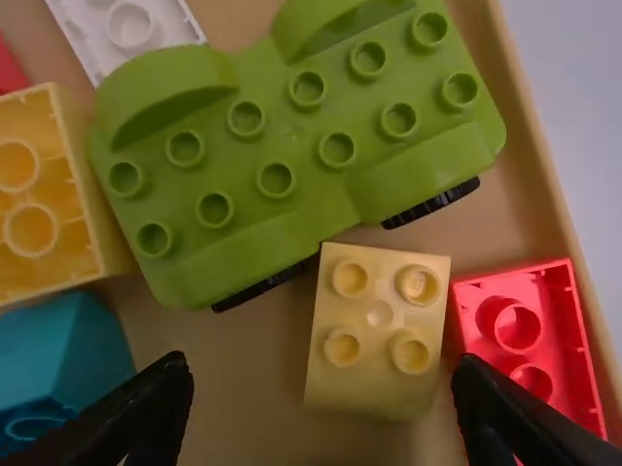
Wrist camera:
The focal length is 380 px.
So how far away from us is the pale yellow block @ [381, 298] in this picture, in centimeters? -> It's 9.2 cm away.
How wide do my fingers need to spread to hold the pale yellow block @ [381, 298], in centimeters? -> 3.2 cm, roughly.
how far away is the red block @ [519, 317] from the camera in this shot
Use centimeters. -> It's roughly 10.2 cm from the lens.
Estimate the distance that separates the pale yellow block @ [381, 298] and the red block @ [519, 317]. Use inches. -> 1.6 in
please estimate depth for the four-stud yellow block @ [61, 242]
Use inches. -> The camera is 3.6 in from the four-stud yellow block @ [61, 242].
